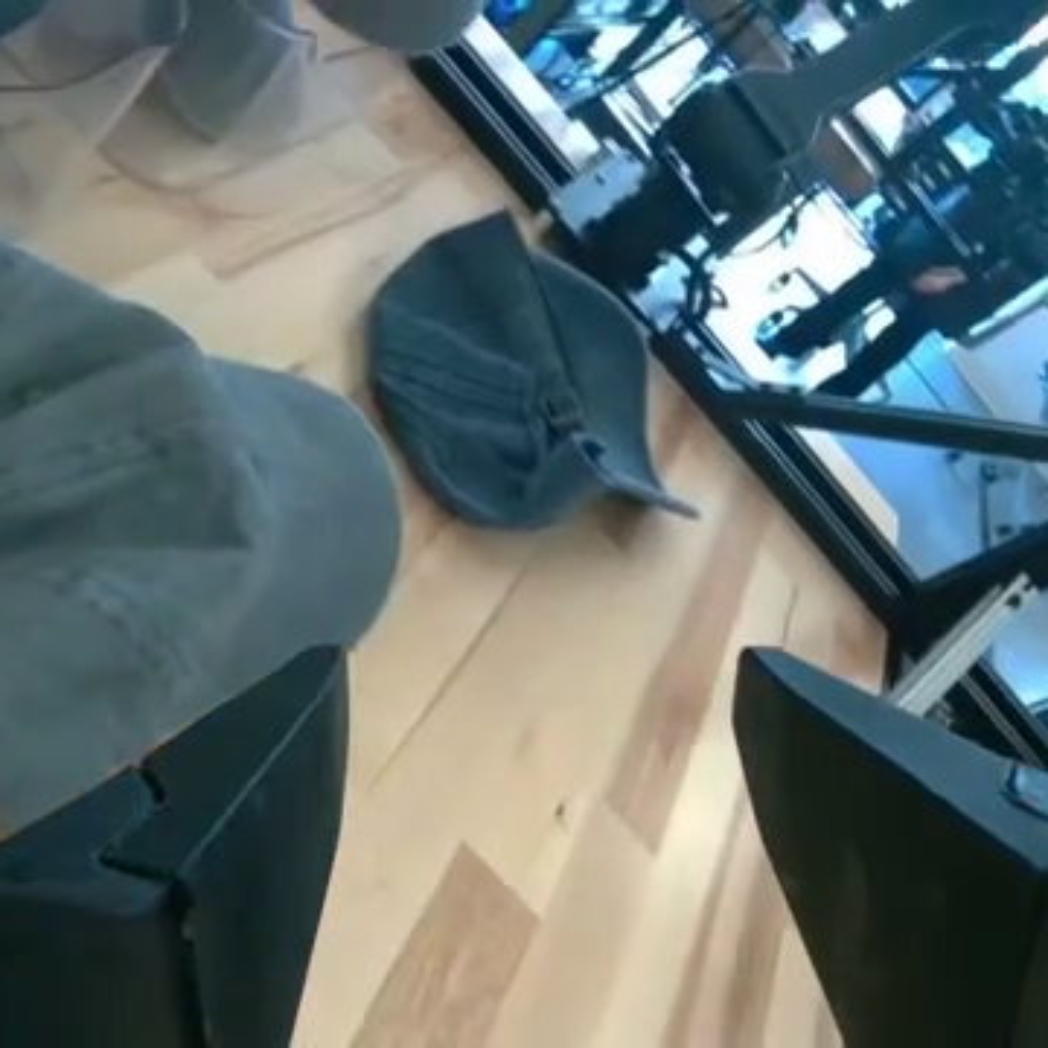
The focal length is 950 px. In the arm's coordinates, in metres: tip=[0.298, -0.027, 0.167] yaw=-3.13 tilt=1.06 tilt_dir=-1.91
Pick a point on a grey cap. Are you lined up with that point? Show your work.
Grey cap: pixel (50, 554)
Where the gripper would land if lowered straight down: (74, 990)
Offset right in the picture ~ -0.045 m
Offset up in the picture ~ 0.106 m
Picture right, in the arm's axes = (cos(yaw), sin(yaw)) = (cos(-3.13), sin(-3.13)) = (-1.000, -0.012)
Picture up, in the arm's axes = (-sin(yaw), cos(yaw)) = (0.012, -1.000)
Move = offset right * picture right + offset up * picture up = -0.045 * (-1.000, -0.012) + 0.106 * (0.012, -1.000) = (0.046, -0.105) m
Target = tip + move = (0.298, -0.027) + (0.046, -0.105) = (0.344, -0.132) m
Length of the move = sqrt(0.046**2 + (-0.105)**2) = 0.115 m
Lined up (within 0.02 m)? 0.115 >= 0.02, so no
